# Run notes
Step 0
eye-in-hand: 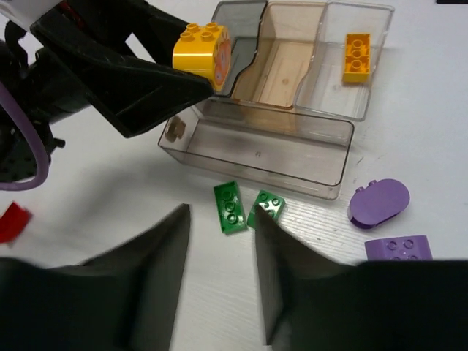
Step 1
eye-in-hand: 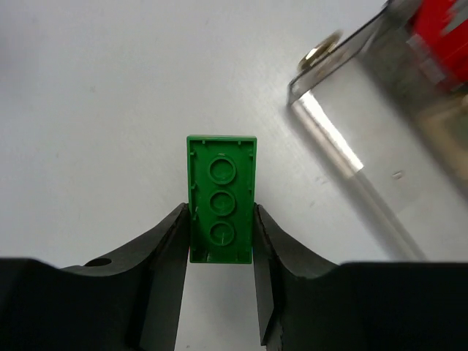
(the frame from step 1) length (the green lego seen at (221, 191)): 66 millimetres.
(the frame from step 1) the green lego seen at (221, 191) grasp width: 32 millimetres.
